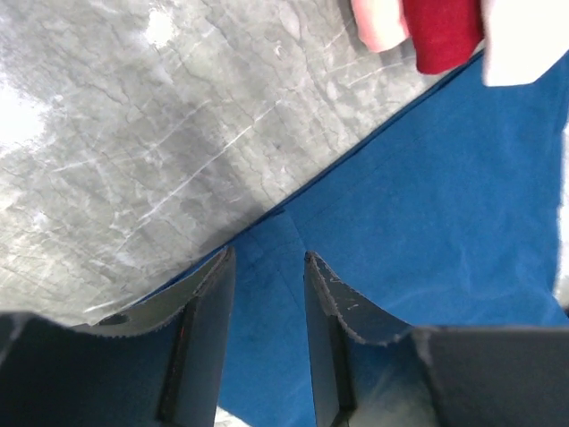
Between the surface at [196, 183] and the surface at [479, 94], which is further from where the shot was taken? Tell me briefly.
The more distant is the surface at [479, 94].

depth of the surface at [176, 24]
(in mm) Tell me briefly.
139 mm or so.

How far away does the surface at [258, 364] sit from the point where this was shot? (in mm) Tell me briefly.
Its depth is about 250 mm.

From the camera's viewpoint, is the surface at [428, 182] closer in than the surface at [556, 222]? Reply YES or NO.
YES

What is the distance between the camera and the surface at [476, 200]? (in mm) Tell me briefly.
Close to 266 mm.

